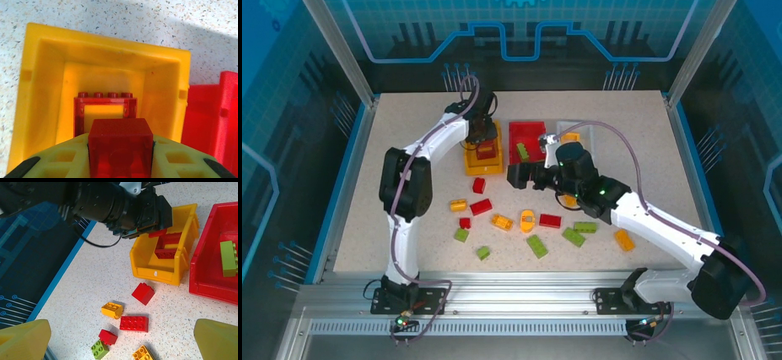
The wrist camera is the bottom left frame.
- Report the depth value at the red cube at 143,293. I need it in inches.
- Somewhere near 13.2 inches.
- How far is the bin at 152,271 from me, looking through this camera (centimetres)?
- It's 33.4 centimetres away.
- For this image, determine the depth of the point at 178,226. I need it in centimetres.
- Depth: 37.4 centimetres.
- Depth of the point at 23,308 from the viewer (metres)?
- Estimated at 0.624 metres.
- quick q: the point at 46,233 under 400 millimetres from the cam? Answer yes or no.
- no
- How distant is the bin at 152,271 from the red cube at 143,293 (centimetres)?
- It comes to 5.5 centimetres.
